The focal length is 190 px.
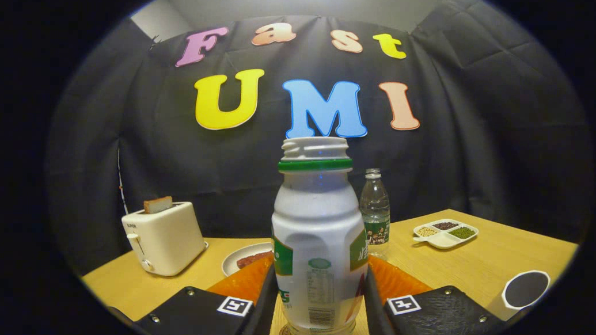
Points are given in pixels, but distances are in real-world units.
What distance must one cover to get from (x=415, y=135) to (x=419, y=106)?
0.187 metres

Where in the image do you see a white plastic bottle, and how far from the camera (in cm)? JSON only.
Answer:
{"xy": [317, 236], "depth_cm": 7.9}

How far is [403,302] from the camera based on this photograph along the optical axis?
0.050 metres

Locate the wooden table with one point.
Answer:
(501, 259)

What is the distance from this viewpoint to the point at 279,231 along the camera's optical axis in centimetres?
8.8

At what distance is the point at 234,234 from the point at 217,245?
20.1cm

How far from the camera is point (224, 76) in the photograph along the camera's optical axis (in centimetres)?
67.3

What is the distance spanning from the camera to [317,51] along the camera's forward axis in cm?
71.5

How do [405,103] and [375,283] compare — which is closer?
[375,283]

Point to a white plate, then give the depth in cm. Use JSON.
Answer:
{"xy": [231, 264], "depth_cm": 30.3}

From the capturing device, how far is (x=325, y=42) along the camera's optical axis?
2.369 ft

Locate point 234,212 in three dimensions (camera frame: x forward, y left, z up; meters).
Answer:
(0.630, 0.232, -0.179)

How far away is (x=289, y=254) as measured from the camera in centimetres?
8.3

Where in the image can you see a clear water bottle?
(375, 210)

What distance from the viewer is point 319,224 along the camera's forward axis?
8.2 cm

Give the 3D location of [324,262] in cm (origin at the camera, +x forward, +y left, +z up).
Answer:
(7.8, -1.1, -5.1)

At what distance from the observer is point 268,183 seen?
2.132 feet

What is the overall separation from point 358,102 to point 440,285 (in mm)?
745

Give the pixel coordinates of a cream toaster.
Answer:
(163, 239)

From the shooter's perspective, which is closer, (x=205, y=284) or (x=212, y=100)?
(x=205, y=284)

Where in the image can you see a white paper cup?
[526, 289]

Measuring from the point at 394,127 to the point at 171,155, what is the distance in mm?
912

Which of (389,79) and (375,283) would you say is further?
(389,79)
